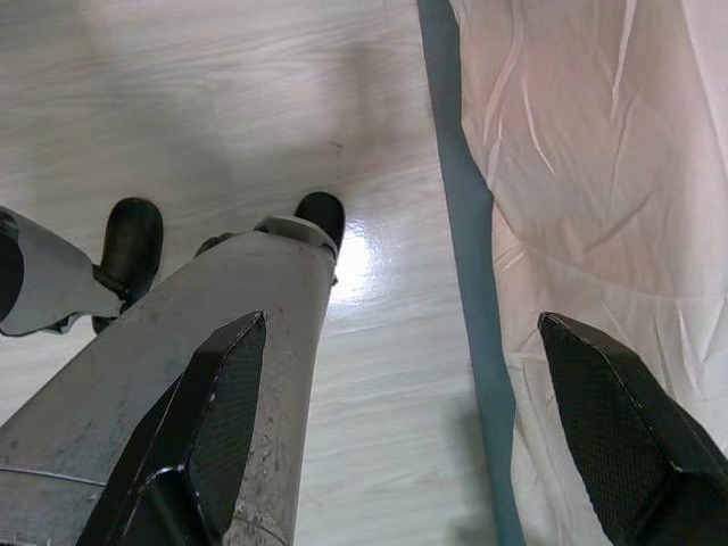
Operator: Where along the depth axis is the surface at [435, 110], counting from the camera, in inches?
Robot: About 23.4 in.
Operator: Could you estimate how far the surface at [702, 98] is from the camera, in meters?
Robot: About 0.203 m.
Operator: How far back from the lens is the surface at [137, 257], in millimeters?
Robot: About 573 mm.
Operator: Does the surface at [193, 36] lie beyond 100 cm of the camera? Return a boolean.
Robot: False
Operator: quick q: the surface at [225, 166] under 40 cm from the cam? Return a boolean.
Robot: False
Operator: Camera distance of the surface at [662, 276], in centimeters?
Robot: About 24.3 cm.
